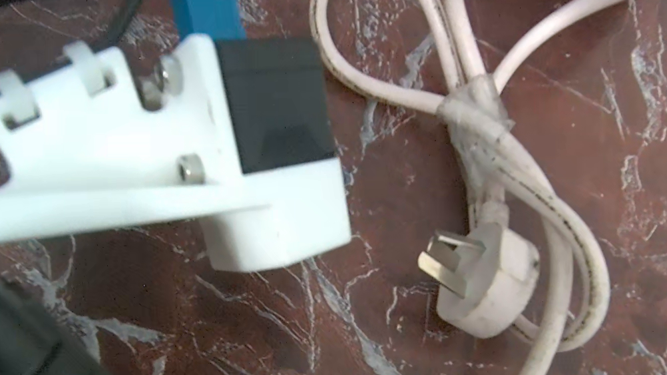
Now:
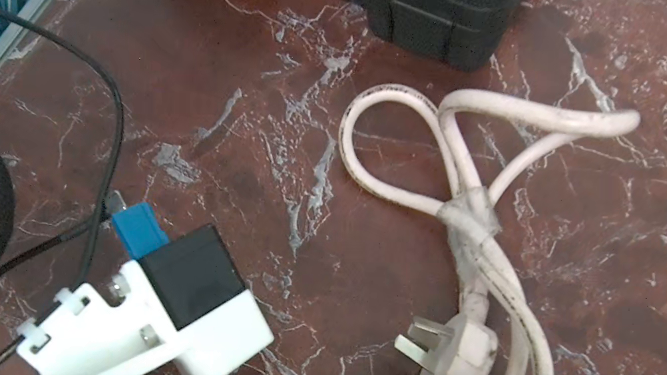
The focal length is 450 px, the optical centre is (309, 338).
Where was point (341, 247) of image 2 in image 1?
[420, 158]
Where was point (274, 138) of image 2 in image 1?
[366, 4]
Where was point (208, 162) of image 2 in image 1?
[278, 4]
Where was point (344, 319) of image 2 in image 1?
[407, 243]
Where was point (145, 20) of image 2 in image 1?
out of view
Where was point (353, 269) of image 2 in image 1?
[429, 188]
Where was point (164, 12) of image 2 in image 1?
out of view
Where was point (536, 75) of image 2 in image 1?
out of view
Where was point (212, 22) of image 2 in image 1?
out of view
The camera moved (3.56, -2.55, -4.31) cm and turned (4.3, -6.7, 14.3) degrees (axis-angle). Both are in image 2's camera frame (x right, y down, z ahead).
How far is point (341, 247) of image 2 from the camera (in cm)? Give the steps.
In image 1: (420, 158)
Lens distortion: small, but non-square pixels can throw off triangulation
Estimated depth ~ 23.5 cm
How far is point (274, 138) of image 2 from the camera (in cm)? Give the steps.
In image 1: (366, 4)
Lens distortion: small, but non-square pixels can throw off triangulation
Estimated depth ~ 25.4 cm
